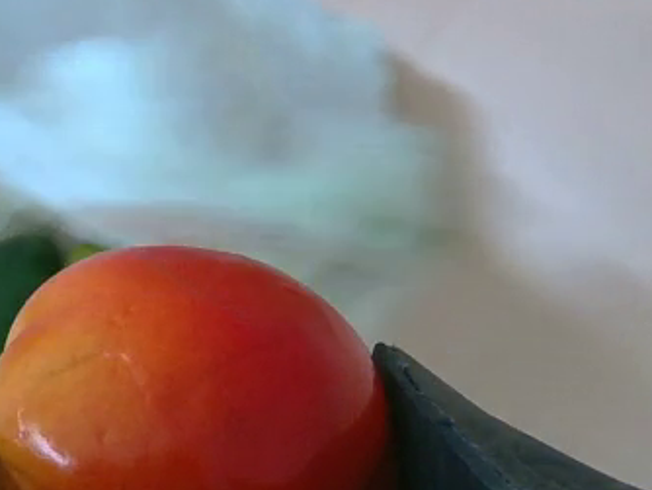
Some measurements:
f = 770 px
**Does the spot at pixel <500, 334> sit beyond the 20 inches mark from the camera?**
no

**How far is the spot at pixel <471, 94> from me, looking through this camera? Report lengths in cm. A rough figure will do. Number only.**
37

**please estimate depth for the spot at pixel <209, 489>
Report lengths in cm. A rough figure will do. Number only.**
10

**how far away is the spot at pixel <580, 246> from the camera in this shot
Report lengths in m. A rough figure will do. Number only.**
0.34

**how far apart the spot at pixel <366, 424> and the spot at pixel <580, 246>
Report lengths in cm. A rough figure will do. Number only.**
25

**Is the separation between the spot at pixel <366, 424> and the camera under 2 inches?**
no

